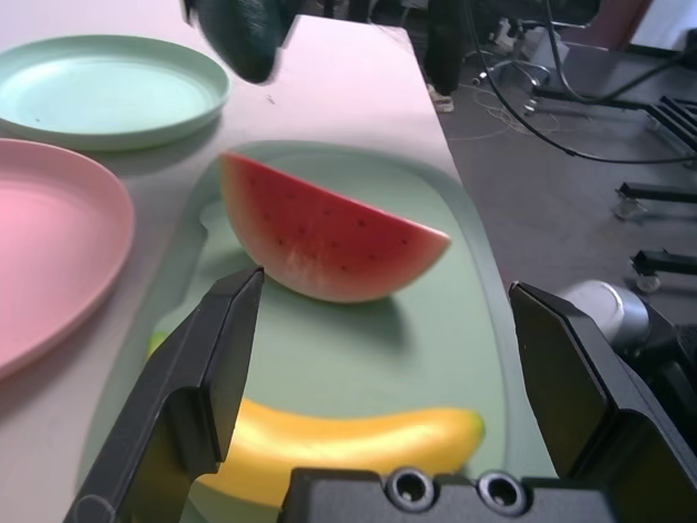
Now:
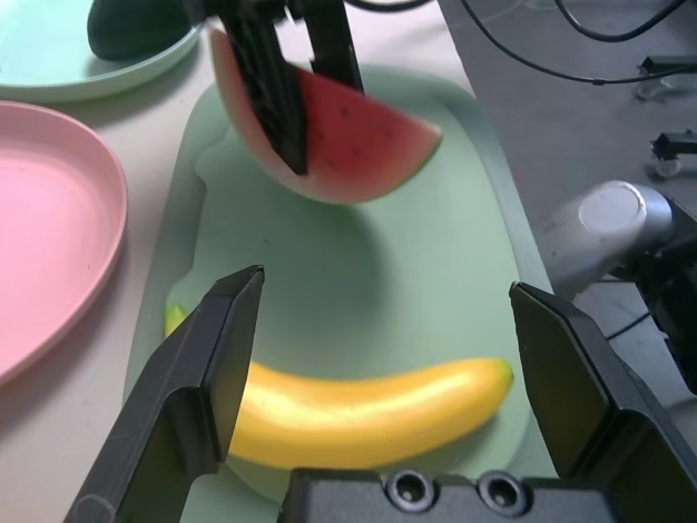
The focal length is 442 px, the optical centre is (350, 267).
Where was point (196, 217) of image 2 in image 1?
[194, 260]
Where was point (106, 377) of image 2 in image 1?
[78, 399]
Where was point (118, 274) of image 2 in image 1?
[110, 302]
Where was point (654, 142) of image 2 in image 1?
[633, 258]
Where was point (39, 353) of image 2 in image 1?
[18, 362]
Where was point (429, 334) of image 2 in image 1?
[407, 388]
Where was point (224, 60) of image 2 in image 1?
moved
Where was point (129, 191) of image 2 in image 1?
[135, 231]
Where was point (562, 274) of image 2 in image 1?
hidden
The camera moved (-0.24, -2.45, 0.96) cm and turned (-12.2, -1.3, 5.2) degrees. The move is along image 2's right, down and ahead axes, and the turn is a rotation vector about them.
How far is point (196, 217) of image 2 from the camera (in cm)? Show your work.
In image 1: (194, 260)
Lens distortion: small
Without the rotation = (194, 260) rotated by (12.2, 1.3, -5.2) degrees = (197, 179)
Disparity in y = 179 - 217 = -38 px
Pixels from centre = 179 - 267 = -88 px
Depth = (focal length * move down - pixels from centre * move ahead) / disparity = (442 * (-2.45) - (-88) * 0.96) / (-38) = (-1082.9 - (-84.48)) / (-38) = -998.42 / (-38) = 26.3 cm
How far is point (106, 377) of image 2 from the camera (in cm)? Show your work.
In image 1: (78, 399)
Lens distortion: small
Without the rotation = (78, 399) rotated by (12.2, 1.3, -5.2) degrees = (111, 322)
Disparity in y = 322 - 377 = -55 px
Pixels from centre = 322 - 267 = 55 px
Depth = (focal length * move down - pixels from centre * move ahead) / disparity = (442 * (-2.45) - 55 * 0.96) / (-55) = (-1082.9 - 52.8) / (-55) = -1135.7 / (-55) = 20.6 cm
